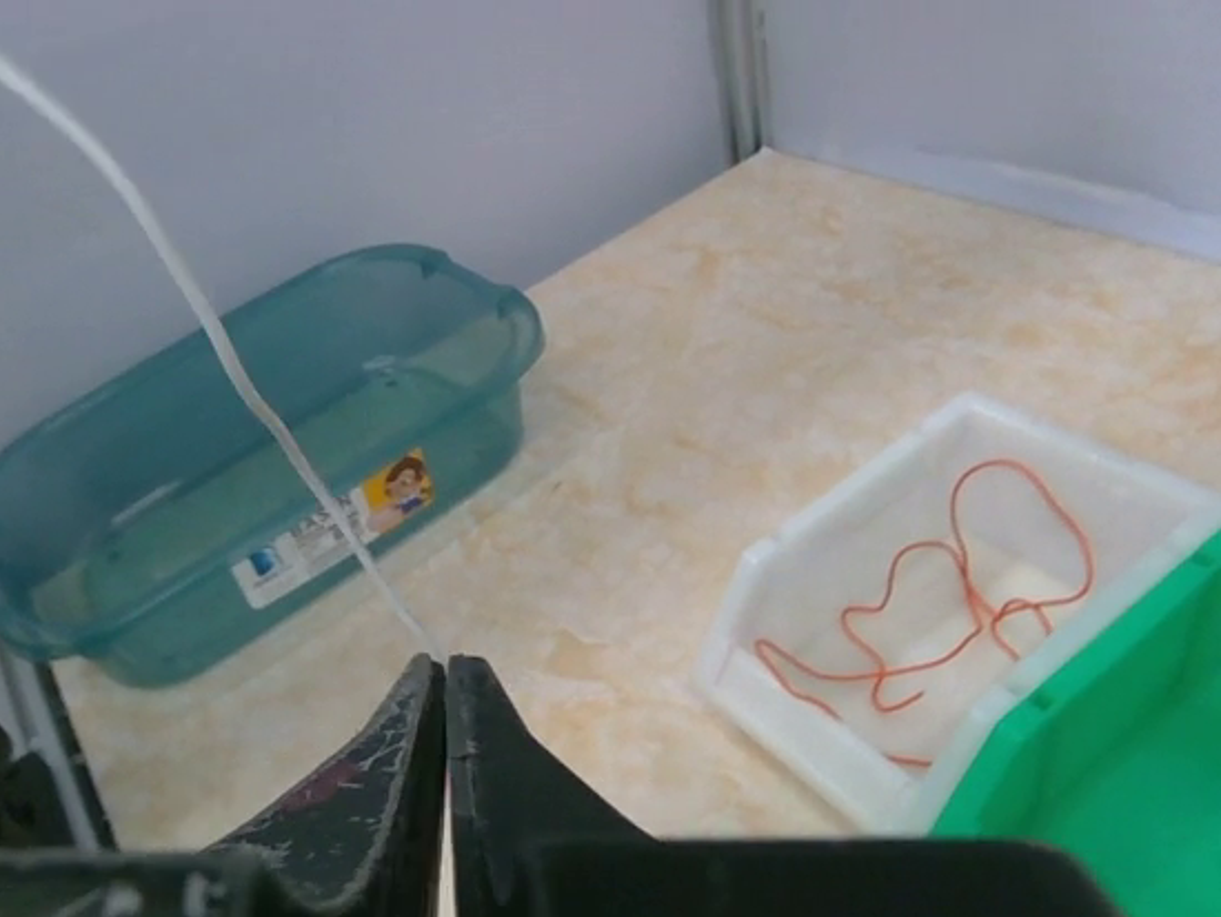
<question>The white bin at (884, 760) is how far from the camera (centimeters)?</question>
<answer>36</answer>
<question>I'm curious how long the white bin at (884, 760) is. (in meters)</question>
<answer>0.19</answer>
